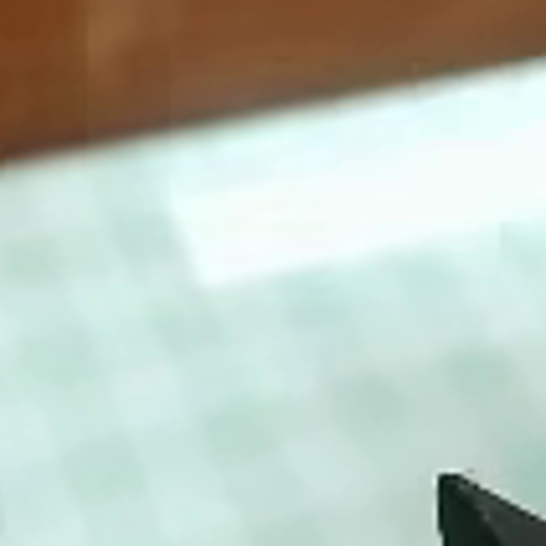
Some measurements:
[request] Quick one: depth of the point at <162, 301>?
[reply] The distance between the camera and the point at <162, 301> comes out to 708 millimetres.
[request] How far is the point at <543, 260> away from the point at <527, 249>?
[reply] The segment joining the point at <543, 260> and the point at <527, 249> has a length of 11 millimetres.
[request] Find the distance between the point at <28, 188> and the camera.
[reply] Measured from the camera, the point at <28, 188> is 743 millimetres away.
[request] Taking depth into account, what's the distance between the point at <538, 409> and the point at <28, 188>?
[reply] Between the point at <538, 409> and the point at <28, 188>, the distance is 325 millimetres.
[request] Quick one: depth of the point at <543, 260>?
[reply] The z-distance from the camera to the point at <543, 260> is 767 millimetres.
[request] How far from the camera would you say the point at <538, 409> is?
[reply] Seen from the camera, the point at <538, 409> lies at a depth of 699 millimetres.
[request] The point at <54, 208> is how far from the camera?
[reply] The point at <54, 208> lies at roughly 737 millimetres from the camera.
